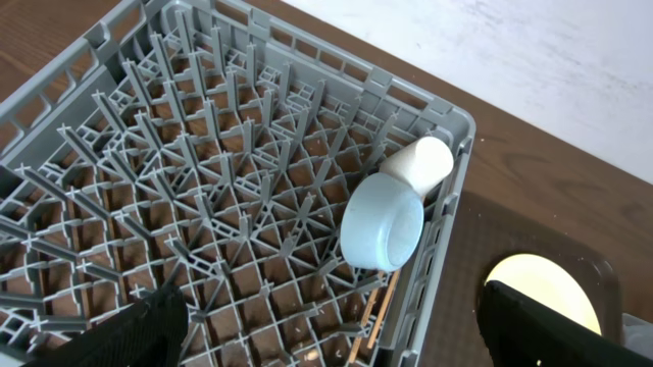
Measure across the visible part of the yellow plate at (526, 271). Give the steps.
True size ≈ 14.5 cm
Opposite edges: (500, 262), (591, 306)
Size in pixels = √((591 − 500)² + (306 − 262)²) = 101 px
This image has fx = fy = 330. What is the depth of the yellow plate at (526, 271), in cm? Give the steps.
Depth = focal length × true size / size in pixels = 330 × 14.5 / 101 = 47.4 cm
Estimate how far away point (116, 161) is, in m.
0.404
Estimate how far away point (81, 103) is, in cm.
41.7
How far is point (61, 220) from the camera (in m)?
0.390
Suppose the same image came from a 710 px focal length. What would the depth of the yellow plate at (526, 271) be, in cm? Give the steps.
Depth = focal length × true size / size in pixels = 710 × 14.5 / 101 = 101.9 cm
